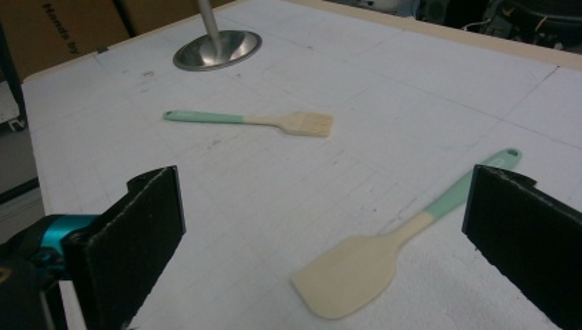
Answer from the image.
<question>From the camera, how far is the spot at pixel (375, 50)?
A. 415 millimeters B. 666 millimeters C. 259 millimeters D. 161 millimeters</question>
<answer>A. 415 millimeters</answer>
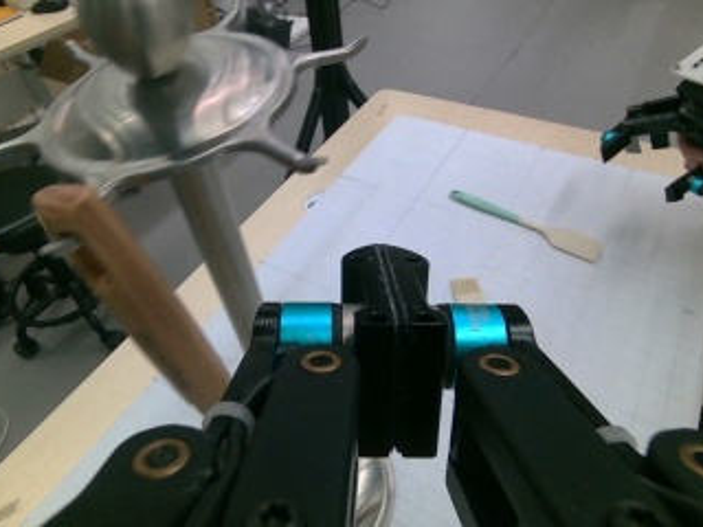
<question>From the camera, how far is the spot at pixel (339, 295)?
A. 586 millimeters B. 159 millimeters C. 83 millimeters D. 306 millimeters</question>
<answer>A. 586 millimeters</answer>
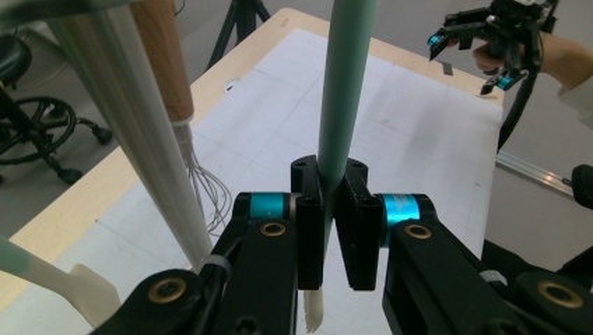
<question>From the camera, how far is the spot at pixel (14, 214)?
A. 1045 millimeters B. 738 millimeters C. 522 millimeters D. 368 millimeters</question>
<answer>A. 1045 millimeters</answer>
